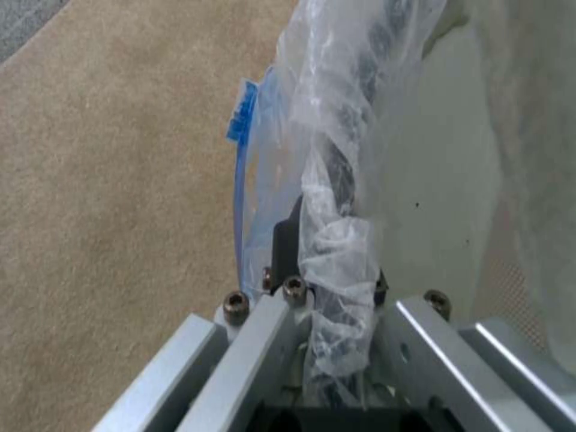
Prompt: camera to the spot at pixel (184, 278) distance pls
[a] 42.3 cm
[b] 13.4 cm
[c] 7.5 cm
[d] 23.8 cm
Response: a

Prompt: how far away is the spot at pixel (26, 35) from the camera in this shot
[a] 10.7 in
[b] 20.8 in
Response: b

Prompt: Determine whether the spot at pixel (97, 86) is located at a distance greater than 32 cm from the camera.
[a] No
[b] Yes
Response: b

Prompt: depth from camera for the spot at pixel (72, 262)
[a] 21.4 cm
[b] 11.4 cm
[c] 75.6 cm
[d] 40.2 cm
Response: d

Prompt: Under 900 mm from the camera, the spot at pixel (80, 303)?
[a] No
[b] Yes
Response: b

